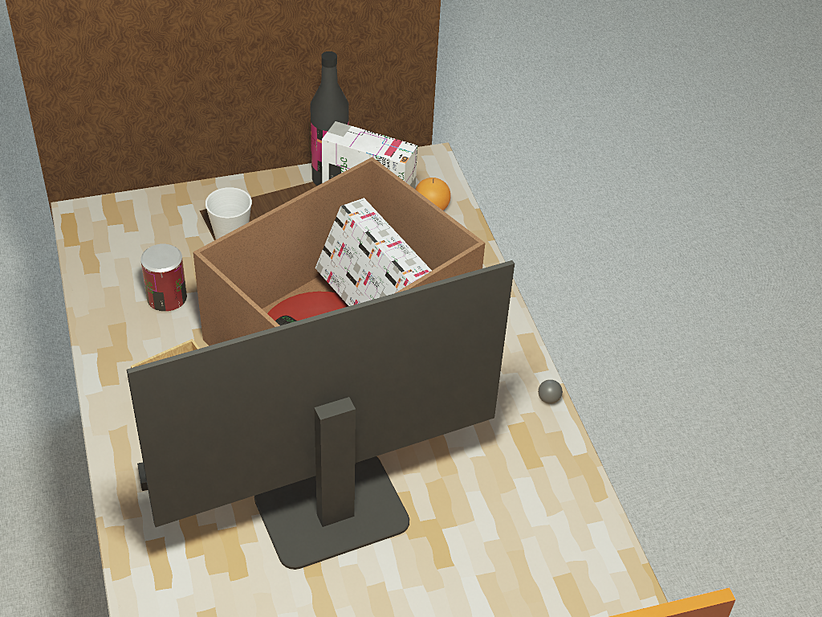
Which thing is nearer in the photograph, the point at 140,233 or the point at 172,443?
the point at 172,443

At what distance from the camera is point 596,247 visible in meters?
3.766

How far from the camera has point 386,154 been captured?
2.422 metres

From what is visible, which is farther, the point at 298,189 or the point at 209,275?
the point at 298,189

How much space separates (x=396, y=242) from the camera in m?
2.289

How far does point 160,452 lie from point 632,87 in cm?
286.6

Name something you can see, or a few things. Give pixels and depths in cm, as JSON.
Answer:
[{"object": "box", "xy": [367, 256], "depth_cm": 229.4}, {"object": "ball", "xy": [550, 391], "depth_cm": 226.3}]

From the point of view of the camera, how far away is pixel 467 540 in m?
2.088

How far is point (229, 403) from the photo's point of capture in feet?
5.978

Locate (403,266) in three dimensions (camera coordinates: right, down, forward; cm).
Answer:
(-1.3, -7.3, 225.3)

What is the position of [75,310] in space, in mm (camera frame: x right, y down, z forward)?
(-620, 4, 2406)

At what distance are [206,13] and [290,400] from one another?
40.20 inches

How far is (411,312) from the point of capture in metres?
1.850

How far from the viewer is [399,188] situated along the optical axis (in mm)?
2366

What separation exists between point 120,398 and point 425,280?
57.2 centimetres

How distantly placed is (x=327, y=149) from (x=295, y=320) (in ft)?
1.149

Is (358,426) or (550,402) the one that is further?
(550,402)

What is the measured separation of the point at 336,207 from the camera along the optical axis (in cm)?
240.2
